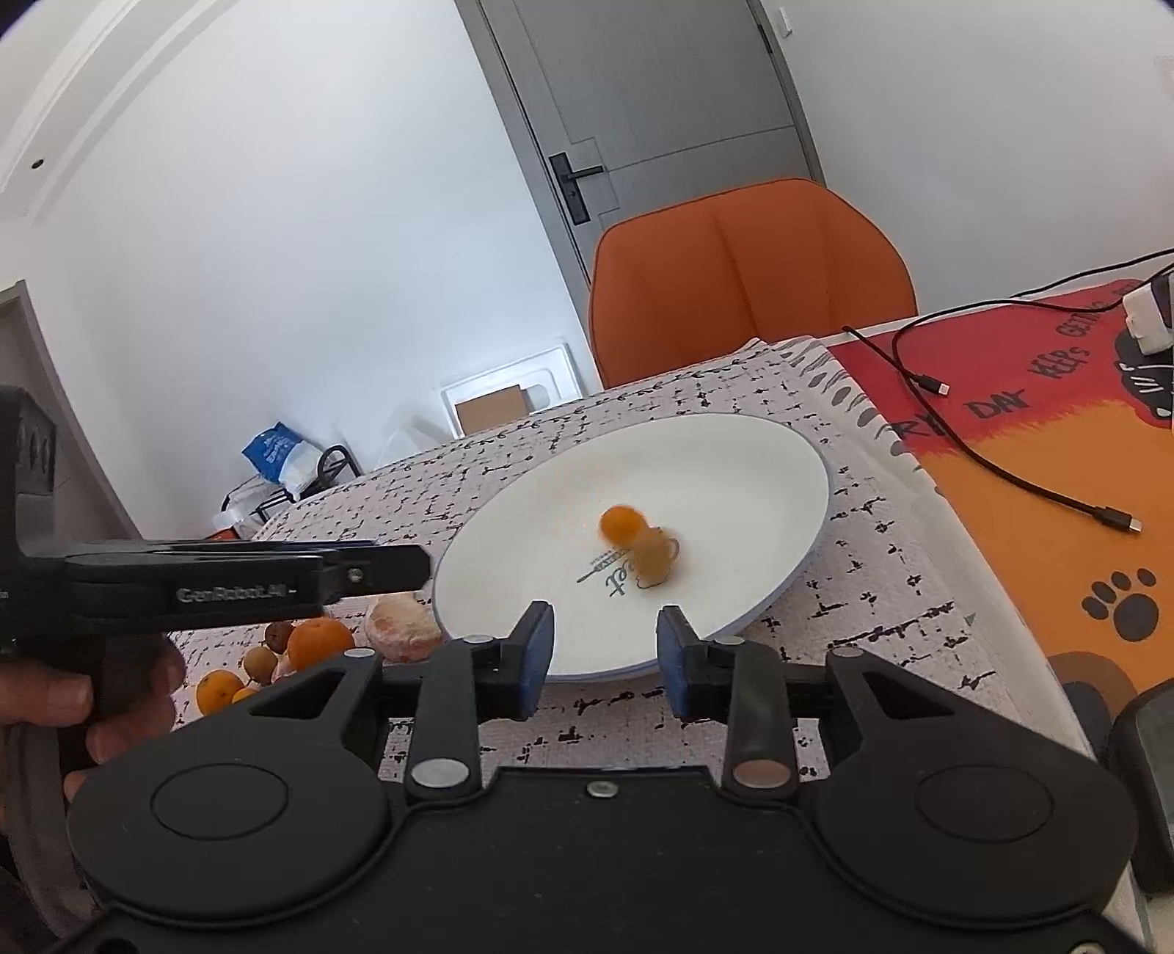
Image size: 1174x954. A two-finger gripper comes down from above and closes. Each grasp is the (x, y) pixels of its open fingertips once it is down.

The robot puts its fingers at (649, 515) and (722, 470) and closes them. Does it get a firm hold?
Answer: No

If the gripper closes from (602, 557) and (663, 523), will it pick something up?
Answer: Yes

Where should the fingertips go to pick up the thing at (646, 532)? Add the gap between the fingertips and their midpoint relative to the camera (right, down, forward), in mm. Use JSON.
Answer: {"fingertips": [[598, 569], [677, 517]], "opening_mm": 52, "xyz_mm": [19, 31, 293]}

